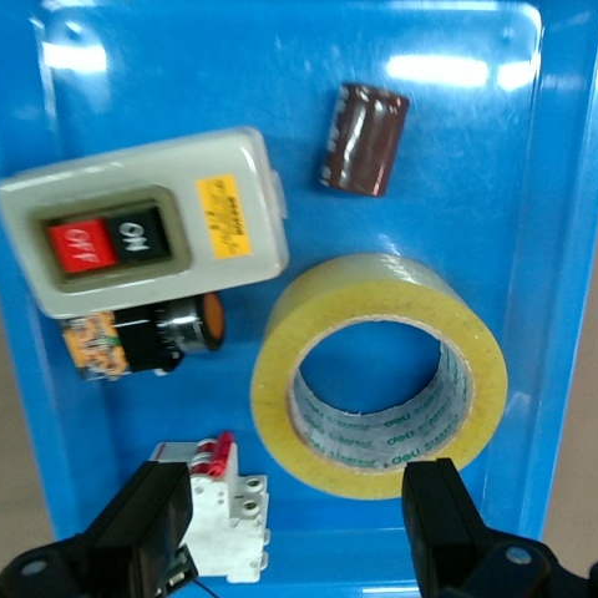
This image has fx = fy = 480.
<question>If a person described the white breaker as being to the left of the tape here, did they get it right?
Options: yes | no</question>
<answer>yes</answer>
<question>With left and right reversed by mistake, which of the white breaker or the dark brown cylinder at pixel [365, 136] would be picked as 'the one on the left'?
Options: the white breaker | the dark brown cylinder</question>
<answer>the dark brown cylinder</answer>
